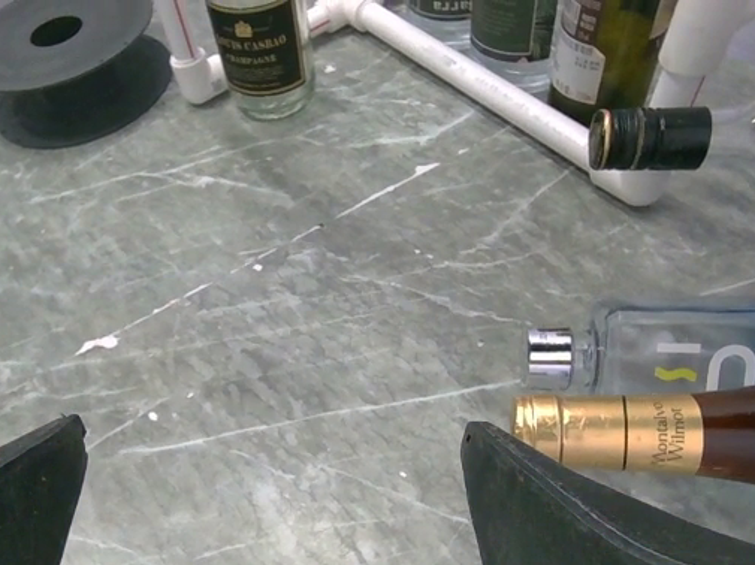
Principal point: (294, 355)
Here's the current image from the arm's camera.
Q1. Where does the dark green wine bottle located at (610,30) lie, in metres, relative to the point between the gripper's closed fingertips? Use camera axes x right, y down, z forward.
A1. (0.227, -0.246, 0.300)

